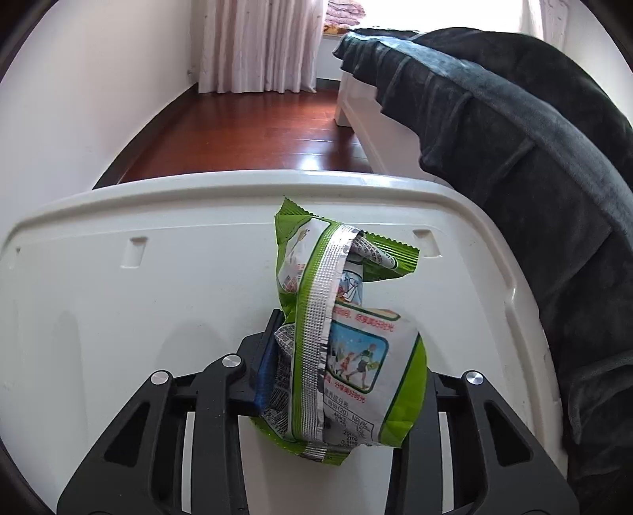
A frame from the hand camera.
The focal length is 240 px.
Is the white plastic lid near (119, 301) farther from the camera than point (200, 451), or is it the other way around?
white plastic lid near (119, 301)

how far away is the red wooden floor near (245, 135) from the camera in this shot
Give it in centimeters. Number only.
97.1

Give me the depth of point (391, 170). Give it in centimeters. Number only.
55.5

